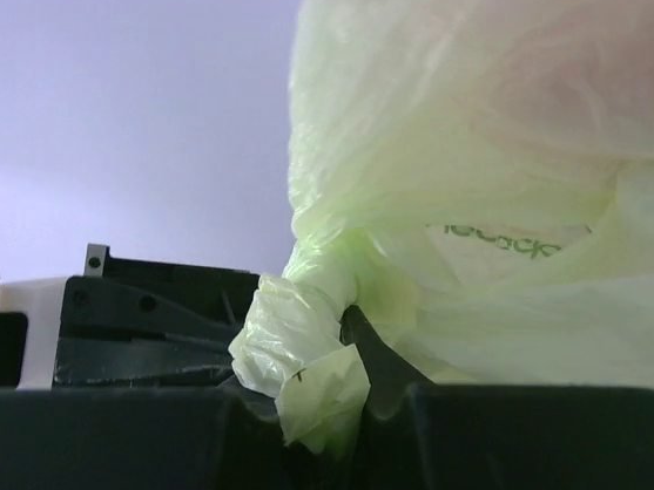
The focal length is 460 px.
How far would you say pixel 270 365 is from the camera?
90mm

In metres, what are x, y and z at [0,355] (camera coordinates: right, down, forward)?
(-0.161, 0.055, 0.227)

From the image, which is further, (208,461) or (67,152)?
(67,152)

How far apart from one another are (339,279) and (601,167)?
17.4cm

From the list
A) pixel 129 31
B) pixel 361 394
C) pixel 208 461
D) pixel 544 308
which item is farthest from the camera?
pixel 129 31

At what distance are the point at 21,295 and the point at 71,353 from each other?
0.140ft

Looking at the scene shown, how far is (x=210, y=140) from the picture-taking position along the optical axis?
64.1 cm

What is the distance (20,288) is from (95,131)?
18.87 inches

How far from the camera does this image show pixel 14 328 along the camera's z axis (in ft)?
0.759

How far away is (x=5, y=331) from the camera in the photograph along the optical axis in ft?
0.751

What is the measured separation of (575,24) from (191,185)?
1.758 ft

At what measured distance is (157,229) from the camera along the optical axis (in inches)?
26.88

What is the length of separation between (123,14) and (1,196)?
0.322 metres

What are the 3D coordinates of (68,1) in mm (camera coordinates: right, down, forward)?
(-338, -319, 603)

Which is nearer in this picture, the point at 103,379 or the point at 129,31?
the point at 103,379

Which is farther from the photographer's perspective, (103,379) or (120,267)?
(120,267)

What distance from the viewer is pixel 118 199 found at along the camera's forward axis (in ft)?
2.214

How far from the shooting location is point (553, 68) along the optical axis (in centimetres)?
23.5

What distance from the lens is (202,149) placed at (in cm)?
64.6

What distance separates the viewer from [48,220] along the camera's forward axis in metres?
0.688

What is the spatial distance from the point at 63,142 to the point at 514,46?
63.2cm

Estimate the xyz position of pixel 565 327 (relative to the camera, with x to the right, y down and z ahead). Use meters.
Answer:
(0.110, 0.038, 0.211)

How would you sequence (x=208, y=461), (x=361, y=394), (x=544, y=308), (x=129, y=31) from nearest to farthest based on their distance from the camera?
(x=208, y=461) → (x=361, y=394) → (x=544, y=308) → (x=129, y=31)
